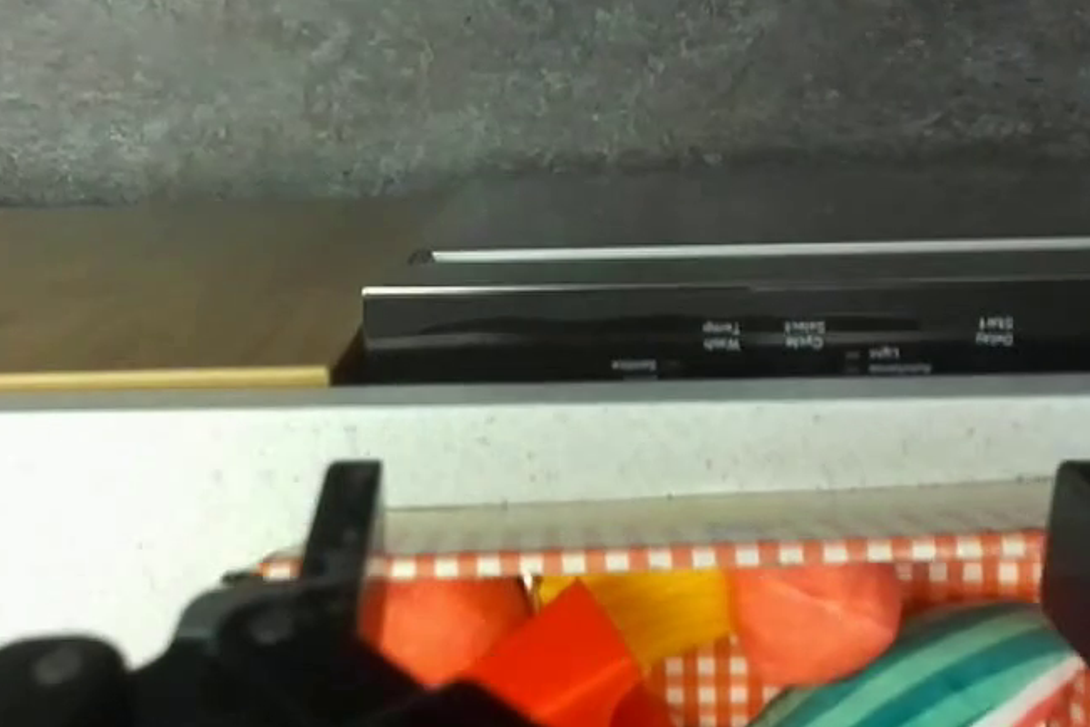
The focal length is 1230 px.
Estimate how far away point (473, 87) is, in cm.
124.1
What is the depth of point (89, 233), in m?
0.964
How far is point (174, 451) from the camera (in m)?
0.415
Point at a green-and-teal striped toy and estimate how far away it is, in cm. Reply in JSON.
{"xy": [951, 697], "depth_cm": 34.8}
